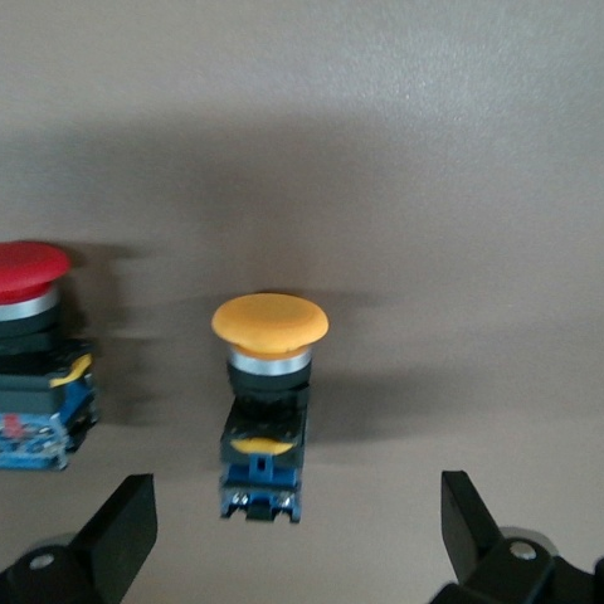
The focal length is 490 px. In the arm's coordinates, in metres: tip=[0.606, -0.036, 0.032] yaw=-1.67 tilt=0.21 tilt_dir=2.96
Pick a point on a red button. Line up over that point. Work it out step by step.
Red button: pixel (11, 354)
Going straight down, the gripper lands at: (299, 462)
Offset right in the picture ≈ -0.097 m
Offset up in the picture ≈ 0.042 m
Picture right, in the arm's axes = (cos(yaw), sin(yaw)) = (cos(-1.67), sin(-1.67)) = (-0.099, -0.995)
Picture up, in the arm's axes = (-sin(yaw), cos(yaw)) = (0.995, -0.099)
Move = offset right · picture right + offset up · picture up = -0.097 · (-0.099, -0.995) + 0.042 · (0.995, -0.099) = (0.051, 0.092) m
Goal = tip + move = (0.606, -0.036) + (0.051, 0.092) = (0.657, 0.056) m
Distance to move = √(0.051² + 0.092²) = 0.105 m
Lined up already (within 0.02 m)? 0.105 ≥ 0.02, so no
